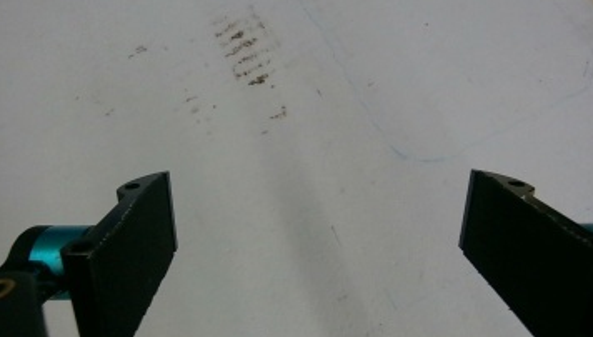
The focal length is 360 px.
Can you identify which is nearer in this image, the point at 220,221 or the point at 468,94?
the point at 220,221

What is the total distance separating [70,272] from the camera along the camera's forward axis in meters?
0.061

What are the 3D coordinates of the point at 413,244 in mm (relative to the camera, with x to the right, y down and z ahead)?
(77, 50, 242)

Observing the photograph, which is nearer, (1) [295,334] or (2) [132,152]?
(1) [295,334]

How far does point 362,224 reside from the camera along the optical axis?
247 mm

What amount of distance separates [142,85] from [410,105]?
207 millimetres

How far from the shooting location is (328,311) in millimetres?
231

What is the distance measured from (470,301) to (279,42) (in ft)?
0.752

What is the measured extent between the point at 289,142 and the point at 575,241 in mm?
207

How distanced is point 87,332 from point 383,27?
29.0 cm

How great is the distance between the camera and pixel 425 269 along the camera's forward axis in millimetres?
238

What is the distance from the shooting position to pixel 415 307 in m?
0.231

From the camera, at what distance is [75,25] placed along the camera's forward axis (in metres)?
0.299

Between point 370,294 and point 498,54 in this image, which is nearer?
point 370,294

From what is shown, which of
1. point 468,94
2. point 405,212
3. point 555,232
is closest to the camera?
point 555,232

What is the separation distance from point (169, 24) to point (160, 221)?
0.255 metres

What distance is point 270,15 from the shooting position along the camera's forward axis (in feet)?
0.976

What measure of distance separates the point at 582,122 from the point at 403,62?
13.1cm

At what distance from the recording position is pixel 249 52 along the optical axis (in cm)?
28.8

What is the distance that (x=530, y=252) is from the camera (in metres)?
0.079

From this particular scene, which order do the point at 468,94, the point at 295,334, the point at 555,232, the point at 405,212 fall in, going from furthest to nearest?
the point at 468,94
the point at 405,212
the point at 295,334
the point at 555,232

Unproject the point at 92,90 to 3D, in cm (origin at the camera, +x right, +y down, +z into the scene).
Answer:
(-16.3, -6.2, 28.1)

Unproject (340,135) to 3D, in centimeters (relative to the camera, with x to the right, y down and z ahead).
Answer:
(3.2, -2.4, 26.6)
